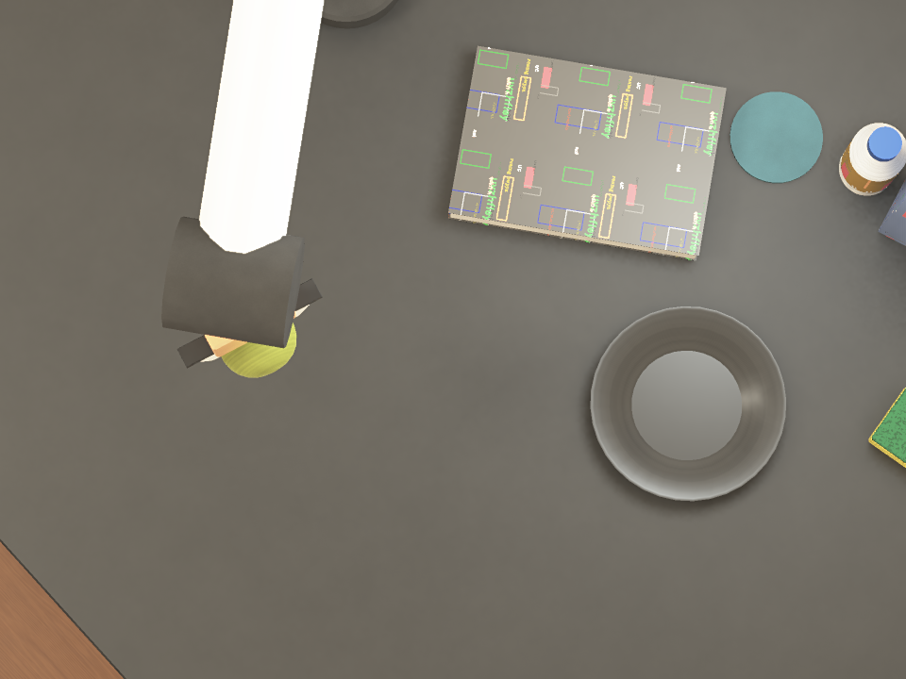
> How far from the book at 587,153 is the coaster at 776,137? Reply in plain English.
In the real scene, the coaster at 776,137 and the book at 587,153 are separated by 0.6 ft, point to point.
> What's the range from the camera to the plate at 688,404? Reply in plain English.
From where the picture was taken, the plate at 688,404 is about 9.0 ft away.
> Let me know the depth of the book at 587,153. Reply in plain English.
The depth of the book at 587,153 is 9.0 ft.
